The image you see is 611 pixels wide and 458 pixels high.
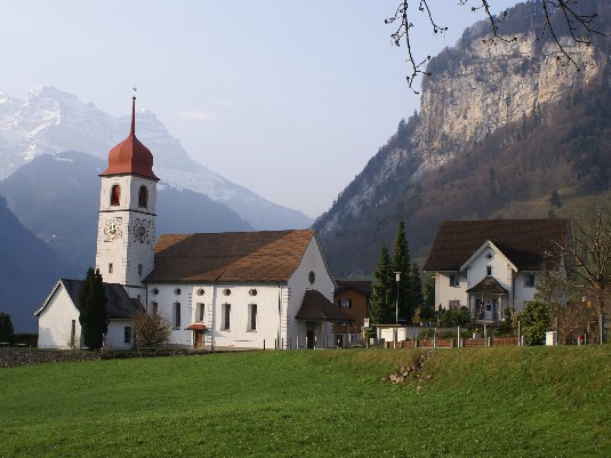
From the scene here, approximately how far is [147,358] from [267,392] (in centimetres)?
2104

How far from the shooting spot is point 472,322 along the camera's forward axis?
62.6 m

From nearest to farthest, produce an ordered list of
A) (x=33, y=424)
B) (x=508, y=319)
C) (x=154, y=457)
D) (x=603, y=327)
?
(x=154, y=457) < (x=33, y=424) < (x=603, y=327) < (x=508, y=319)

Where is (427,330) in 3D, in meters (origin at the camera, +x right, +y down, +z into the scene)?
(6.88, 5.73, 50.98)

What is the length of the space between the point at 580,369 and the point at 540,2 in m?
20.9

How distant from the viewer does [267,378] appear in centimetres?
3970

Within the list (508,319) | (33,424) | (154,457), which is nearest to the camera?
(154,457)

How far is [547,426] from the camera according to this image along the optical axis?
24165mm

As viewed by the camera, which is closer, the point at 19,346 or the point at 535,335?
the point at 535,335

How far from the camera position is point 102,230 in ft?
234

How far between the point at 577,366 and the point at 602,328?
7.25 meters

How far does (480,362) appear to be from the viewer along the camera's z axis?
3191 centimetres

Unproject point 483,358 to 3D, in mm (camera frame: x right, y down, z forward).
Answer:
(6320, 4579, 32132)

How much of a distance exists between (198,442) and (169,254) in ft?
162

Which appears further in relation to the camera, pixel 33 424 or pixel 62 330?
pixel 62 330

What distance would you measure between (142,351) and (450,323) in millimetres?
20463

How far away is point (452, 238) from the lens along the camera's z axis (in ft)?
249

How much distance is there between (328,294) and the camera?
219 feet

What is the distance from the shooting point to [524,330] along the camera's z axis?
42.9 m

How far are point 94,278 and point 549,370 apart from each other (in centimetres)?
4051

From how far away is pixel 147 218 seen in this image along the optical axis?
71.4 metres

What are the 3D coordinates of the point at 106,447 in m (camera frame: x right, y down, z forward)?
(-4.90, 5.38, 22.23)

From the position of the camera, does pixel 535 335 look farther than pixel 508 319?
No
